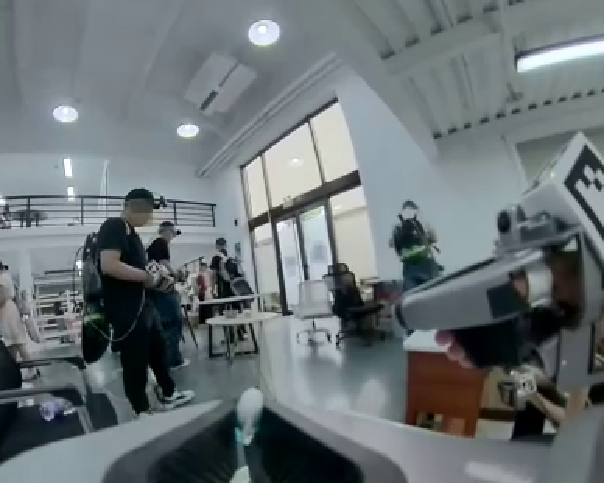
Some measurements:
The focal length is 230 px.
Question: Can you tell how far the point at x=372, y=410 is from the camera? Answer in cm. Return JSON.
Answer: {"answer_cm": 133.9}

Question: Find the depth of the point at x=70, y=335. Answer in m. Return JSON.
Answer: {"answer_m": 3.414}

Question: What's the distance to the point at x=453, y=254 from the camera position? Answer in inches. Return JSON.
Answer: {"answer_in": 127.0}

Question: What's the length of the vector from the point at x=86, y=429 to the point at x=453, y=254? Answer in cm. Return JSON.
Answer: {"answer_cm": 399.1}

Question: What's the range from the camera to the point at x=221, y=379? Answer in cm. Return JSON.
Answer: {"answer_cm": 186.7}

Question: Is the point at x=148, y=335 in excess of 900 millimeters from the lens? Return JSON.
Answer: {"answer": true}

